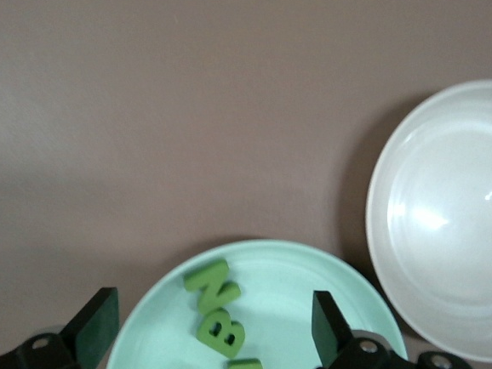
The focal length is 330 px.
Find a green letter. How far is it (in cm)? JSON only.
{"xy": [221, 334], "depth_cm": 21.3}
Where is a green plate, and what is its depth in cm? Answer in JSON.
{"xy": [157, 348], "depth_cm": 21.4}
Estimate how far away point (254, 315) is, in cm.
22.5
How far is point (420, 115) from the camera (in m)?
0.233
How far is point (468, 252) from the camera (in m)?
0.245
